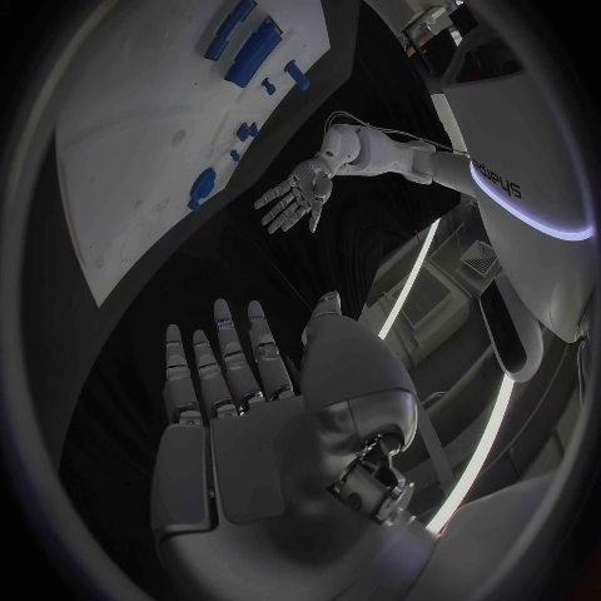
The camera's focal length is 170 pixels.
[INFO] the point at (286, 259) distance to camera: 99.9 centimetres.
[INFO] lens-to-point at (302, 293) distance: 113.1 centimetres.
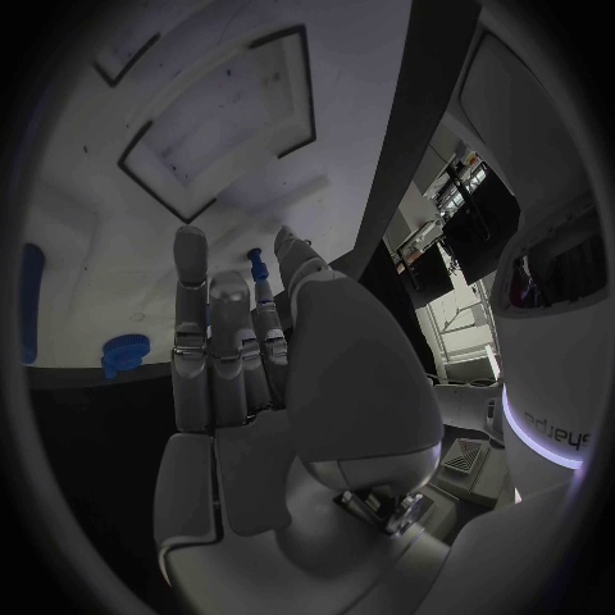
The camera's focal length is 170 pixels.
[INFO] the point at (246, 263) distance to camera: 14.7 centimetres.
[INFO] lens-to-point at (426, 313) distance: 288.6 centimetres.
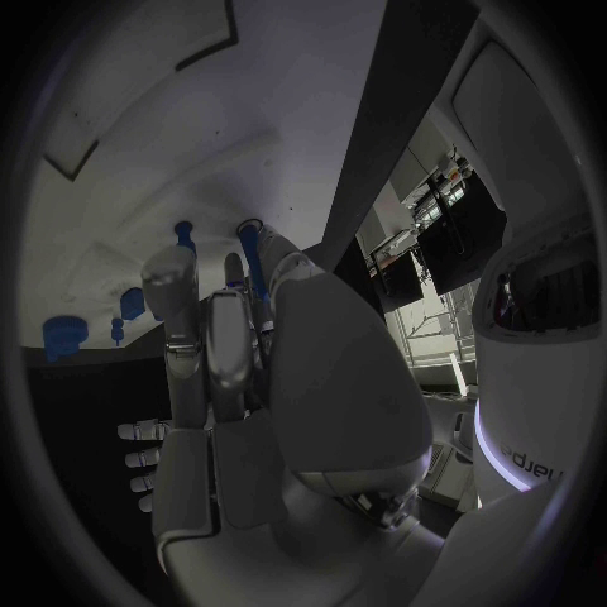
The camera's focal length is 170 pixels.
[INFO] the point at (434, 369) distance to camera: 303.1 centimetres.
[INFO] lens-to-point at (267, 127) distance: 6.7 centimetres.
